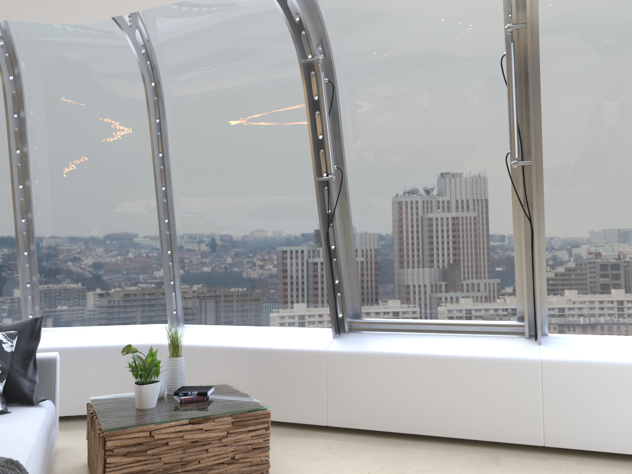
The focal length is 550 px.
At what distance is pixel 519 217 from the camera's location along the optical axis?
3.99m

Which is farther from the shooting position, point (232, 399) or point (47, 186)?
point (47, 186)

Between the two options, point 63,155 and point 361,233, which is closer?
point 361,233

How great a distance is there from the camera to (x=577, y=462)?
3.50 metres

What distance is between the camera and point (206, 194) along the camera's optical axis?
4900 mm

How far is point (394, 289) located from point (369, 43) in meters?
1.93

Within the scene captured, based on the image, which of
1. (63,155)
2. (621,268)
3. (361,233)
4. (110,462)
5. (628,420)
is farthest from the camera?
(63,155)

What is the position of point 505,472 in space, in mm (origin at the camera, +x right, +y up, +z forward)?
(1157, -1440, 3346)

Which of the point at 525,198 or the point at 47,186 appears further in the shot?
the point at 47,186

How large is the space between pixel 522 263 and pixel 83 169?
147 inches

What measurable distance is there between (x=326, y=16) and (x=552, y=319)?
2.80 meters

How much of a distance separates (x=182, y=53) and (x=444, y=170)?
2.33m

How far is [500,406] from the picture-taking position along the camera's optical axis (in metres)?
3.76

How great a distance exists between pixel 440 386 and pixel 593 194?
172 centimetres

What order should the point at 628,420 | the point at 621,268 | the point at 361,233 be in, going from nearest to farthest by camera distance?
the point at 628,420 → the point at 621,268 → the point at 361,233

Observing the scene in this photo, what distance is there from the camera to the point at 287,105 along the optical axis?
4441 millimetres

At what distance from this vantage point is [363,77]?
13.7 feet

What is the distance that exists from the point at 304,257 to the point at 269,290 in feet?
1.59

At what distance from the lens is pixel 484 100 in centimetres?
392

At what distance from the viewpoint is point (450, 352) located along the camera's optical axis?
3.94 metres

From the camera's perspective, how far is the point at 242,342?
459 cm

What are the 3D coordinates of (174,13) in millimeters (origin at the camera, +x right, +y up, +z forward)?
(-1072, 1695, 4159)

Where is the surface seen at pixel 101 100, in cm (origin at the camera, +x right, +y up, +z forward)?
(-186, 118, 474)
